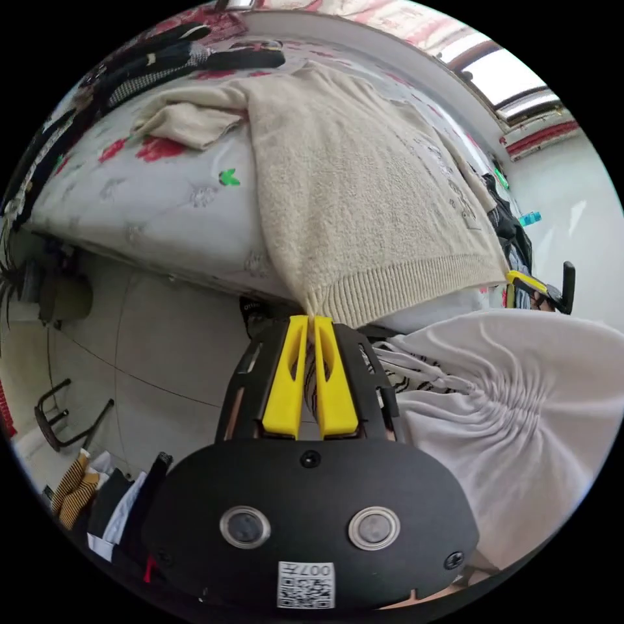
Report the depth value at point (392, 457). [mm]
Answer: 45 mm
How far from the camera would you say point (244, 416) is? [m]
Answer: 0.062 m
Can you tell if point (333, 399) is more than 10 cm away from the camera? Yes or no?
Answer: No
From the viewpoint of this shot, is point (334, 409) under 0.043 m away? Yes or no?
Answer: No
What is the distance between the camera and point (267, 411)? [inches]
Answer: 2.6 in
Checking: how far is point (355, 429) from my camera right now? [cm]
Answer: 6.2 cm
